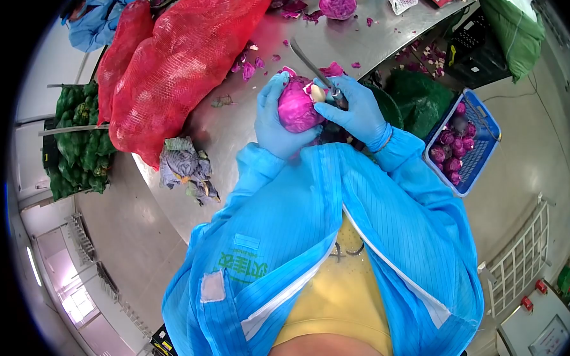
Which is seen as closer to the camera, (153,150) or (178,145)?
(178,145)

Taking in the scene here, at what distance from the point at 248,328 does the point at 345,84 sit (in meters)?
0.338

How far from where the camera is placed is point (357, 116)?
11.06 inches

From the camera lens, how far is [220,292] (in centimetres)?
13.3

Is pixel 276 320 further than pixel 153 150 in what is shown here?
No

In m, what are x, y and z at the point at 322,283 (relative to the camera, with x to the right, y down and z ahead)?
(0.033, 0.100, 0.164)

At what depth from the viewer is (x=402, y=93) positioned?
3.192 ft

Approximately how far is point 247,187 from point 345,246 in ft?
0.761

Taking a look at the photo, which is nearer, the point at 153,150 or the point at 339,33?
the point at 339,33

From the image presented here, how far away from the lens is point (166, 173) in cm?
66.9

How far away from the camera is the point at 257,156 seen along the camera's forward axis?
13.61 inches

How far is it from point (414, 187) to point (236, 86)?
65.2 cm

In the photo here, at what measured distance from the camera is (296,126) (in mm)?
336

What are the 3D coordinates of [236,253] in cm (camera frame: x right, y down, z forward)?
(-5.3, 7.8, 19.3)

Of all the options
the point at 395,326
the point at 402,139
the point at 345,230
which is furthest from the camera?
the point at 402,139

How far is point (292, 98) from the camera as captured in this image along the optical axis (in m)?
0.309

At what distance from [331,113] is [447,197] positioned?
281 mm

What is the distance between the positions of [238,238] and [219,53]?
581 millimetres

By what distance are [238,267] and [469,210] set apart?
2137 millimetres

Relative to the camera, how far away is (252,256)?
0.624 ft

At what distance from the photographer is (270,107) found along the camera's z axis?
31.6 cm

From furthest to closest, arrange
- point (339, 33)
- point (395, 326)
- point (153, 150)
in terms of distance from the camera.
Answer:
1. point (153, 150)
2. point (339, 33)
3. point (395, 326)

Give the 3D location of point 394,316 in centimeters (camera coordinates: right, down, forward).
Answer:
(9.0, 11.9, 11.8)
